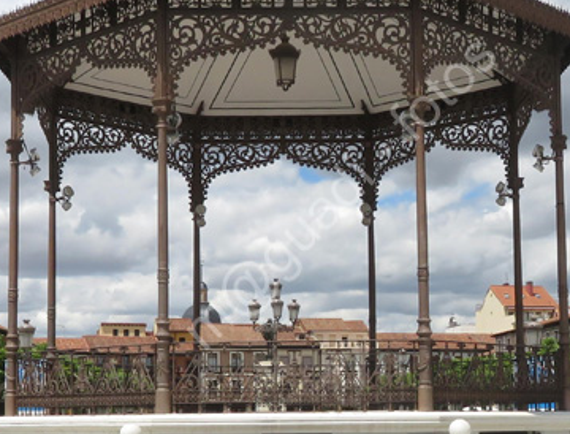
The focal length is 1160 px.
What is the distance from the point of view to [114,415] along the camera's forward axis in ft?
52.7

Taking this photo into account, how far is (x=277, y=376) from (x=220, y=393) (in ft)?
2.78

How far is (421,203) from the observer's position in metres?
16.1

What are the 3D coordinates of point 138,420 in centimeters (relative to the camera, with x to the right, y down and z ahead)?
(-194, 270, 1562)

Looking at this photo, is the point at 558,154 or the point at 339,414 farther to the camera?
the point at 558,154

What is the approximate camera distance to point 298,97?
2264 centimetres

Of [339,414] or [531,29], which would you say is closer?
[339,414]

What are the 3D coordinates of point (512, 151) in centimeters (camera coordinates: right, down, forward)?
(402, -116, 2044)

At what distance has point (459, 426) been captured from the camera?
14.5m

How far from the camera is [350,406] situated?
16.0 meters

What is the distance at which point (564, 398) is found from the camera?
17.8m

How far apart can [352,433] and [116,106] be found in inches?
353

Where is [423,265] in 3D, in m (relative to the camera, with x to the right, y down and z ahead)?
(1.90, 0.66, 15.88)

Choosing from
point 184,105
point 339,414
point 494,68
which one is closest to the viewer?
point 339,414

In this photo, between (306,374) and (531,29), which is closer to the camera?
(306,374)

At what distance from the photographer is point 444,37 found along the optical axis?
17073 mm

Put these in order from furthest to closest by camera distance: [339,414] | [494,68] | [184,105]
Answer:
[184,105] → [494,68] → [339,414]

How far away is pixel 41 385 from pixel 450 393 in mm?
6117

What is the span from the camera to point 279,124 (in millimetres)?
23192

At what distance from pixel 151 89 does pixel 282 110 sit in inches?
119

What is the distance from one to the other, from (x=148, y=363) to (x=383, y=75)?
7.40 meters

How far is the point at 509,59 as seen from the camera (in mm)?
18128

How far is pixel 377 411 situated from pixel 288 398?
1.22 meters
